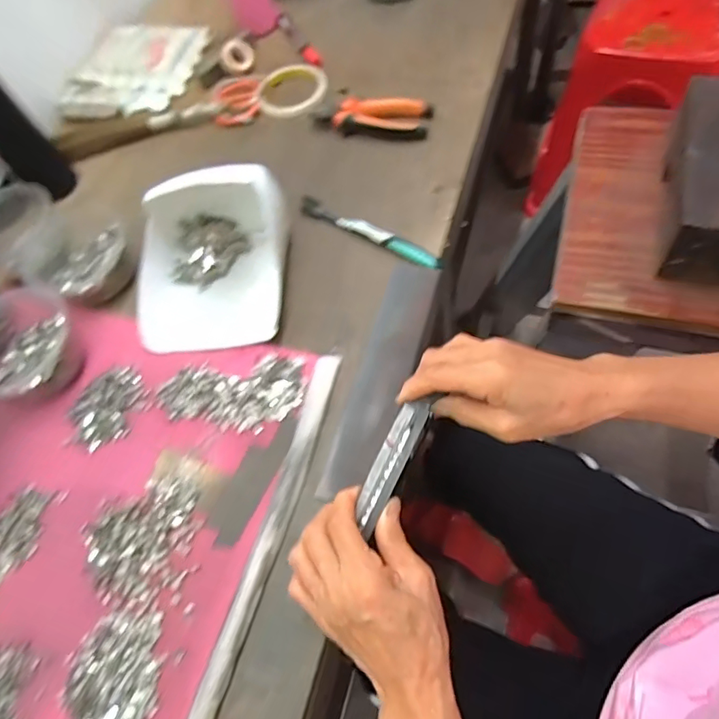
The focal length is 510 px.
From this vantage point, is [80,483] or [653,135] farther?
[653,135]

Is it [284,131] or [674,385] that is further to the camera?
[284,131]

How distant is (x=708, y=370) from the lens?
350 millimetres

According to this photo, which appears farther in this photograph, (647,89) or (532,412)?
(647,89)

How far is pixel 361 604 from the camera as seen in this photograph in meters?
0.311

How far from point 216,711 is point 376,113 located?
61.7 cm

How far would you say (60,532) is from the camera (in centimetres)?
44.6

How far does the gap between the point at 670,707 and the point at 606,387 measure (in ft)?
0.804

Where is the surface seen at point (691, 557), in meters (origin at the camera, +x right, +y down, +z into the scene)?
(0.334, 0.200, 0.511)

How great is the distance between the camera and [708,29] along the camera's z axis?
1.008 m

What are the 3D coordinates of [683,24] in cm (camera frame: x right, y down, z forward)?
(64.6, -66.9, 101.4)

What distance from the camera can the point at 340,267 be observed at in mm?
540

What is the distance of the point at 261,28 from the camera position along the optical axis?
754mm

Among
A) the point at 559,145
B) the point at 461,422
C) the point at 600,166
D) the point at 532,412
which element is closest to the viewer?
the point at 532,412

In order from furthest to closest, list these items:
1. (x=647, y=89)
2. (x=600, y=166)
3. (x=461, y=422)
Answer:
1. (x=647, y=89)
2. (x=600, y=166)
3. (x=461, y=422)

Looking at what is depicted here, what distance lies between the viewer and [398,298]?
1.664ft

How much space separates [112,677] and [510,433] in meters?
0.347

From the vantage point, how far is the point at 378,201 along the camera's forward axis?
574mm

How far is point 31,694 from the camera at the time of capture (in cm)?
39.1

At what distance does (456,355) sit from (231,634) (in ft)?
0.894

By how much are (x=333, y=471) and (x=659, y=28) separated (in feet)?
3.736

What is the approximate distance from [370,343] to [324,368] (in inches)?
1.98

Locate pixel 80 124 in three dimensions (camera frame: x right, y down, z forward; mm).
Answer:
(-392, -330, 714)
